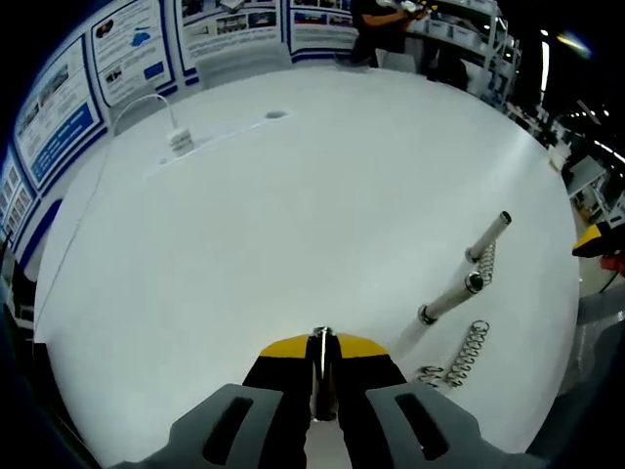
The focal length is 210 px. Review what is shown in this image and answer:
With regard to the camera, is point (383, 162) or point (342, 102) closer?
point (383, 162)

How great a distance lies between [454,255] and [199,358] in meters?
0.22

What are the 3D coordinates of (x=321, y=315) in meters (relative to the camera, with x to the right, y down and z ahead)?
(0.003, 0.050, 0.131)

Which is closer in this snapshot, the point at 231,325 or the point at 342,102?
the point at 231,325

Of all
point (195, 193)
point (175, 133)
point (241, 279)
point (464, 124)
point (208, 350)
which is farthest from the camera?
point (464, 124)

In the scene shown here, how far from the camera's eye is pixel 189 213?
184mm

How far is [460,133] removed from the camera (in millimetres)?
331

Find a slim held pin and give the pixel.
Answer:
(321, 371)

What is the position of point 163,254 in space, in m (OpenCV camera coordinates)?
(-0.143, 0.014, 0.155)

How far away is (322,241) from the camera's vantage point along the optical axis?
0.16 metres

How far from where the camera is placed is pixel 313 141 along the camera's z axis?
0.26 metres

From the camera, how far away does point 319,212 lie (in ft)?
0.60

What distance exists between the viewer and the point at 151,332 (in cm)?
11.3

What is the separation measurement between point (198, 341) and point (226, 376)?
0.03m

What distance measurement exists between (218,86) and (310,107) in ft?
1.93

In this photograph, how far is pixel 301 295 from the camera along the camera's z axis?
13.9 centimetres

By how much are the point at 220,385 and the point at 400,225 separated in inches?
7.51

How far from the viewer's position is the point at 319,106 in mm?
347
